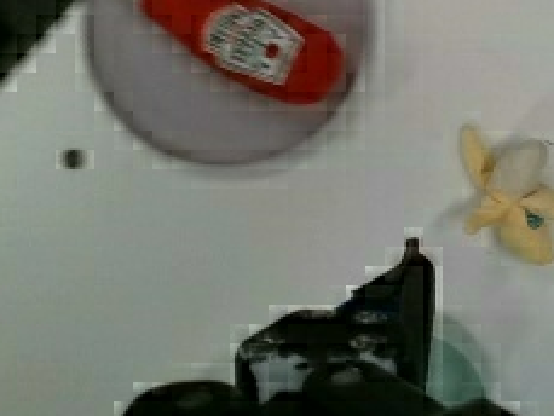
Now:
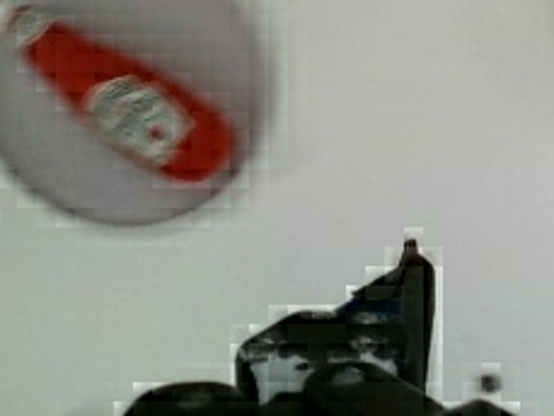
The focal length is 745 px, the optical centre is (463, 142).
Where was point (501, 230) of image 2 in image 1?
hidden
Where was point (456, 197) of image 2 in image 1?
hidden
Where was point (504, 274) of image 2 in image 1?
hidden
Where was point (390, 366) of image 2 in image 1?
on the gripper
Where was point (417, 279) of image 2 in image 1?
on the gripper
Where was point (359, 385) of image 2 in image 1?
on the gripper
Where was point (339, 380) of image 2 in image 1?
on the gripper
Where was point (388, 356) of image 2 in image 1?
on the gripper
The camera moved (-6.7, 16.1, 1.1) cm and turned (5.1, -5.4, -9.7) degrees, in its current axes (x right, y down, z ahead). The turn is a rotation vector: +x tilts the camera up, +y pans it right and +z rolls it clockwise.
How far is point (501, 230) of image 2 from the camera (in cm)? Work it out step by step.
Match in image 1: hidden, so can't triangulate
Depth ≈ 64.8 cm
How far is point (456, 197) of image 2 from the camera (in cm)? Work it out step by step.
Match in image 1: hidden, so can't triangulate
Depth ≈ 64.9 cm
